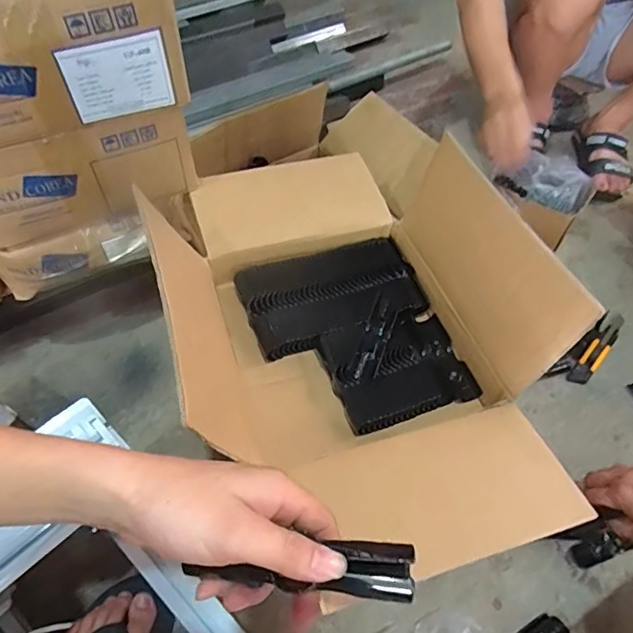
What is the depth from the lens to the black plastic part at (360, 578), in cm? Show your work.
Edge pixels: (180, 566), (415, 587)
Real size across the line of sight ~ 13.1 cm
Size in pixels = sqrt((415 - 180)**2 + (587 - 566)**2) = 236 px
Focal length ~ 510 px
Distance = focal length * real size / size in pixels = 510 * 13.1 / 236 = 28.3 cm
